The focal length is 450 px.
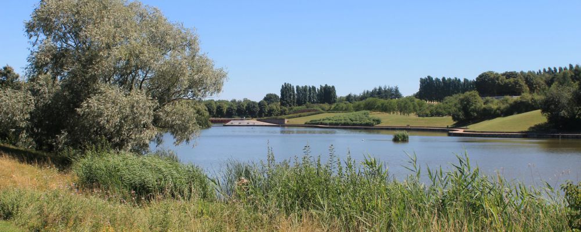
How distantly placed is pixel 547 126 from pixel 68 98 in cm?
5860

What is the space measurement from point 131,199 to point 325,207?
17.1 feet

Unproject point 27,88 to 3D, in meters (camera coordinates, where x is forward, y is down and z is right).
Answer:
(18.34, -1.13, -10.80)

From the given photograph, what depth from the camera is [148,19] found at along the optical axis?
21188 millimetres

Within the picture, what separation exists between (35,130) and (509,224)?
18501 mm

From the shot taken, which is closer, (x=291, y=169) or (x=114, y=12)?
(x=291, y=169)

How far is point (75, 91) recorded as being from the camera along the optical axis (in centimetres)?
1850

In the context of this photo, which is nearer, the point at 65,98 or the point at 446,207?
the point at 446,207

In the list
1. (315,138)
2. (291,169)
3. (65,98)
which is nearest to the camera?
(291,169)

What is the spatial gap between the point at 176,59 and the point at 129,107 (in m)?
3.53

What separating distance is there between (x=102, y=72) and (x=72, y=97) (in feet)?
6.07

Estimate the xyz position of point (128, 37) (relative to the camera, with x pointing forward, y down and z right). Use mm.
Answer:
(18797, -3308, -6823)

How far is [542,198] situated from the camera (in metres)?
7.74

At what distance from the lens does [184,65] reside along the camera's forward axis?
63.9ft

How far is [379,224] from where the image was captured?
7.48 meters

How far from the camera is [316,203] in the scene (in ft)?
28.9

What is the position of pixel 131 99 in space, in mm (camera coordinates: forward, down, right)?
(17422, -645, -6210)

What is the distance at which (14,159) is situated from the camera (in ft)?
50.9

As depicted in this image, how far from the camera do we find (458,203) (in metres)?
7.60

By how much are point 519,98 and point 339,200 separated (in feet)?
258

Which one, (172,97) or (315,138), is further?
(315,138)

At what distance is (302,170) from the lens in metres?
9.89

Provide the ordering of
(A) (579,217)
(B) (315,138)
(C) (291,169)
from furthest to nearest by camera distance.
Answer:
(B) (315,138) → (C) (291,169) → (A) (579,217)
